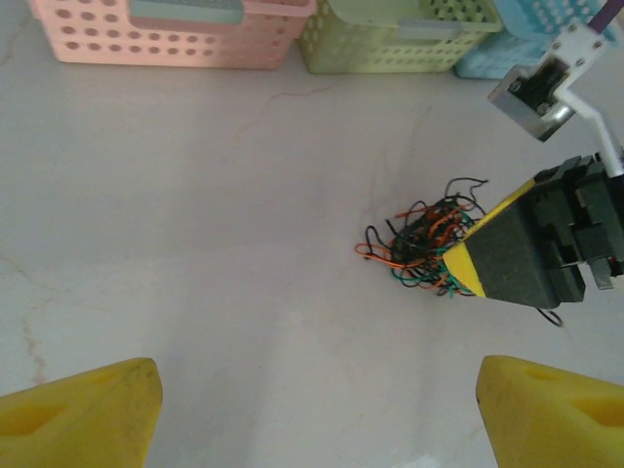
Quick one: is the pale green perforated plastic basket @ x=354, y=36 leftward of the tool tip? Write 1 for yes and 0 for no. 0
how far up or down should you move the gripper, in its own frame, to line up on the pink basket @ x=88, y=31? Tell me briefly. Move the gripper 8.5 cm up.
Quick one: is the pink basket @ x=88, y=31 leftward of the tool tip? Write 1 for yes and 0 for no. 1
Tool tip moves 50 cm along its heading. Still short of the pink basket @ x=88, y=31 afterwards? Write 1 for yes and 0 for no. 0
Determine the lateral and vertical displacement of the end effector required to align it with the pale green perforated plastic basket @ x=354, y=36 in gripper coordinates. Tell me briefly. Move the gripper 3.4 cm right and 8.3 cm up.
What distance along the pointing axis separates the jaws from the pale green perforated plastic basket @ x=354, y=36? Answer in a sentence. Along the gripper's pointing direction, the pale green perforated plastic basket @ x=354, y=36 lies ahead of the fingertips by 32.3 cm.
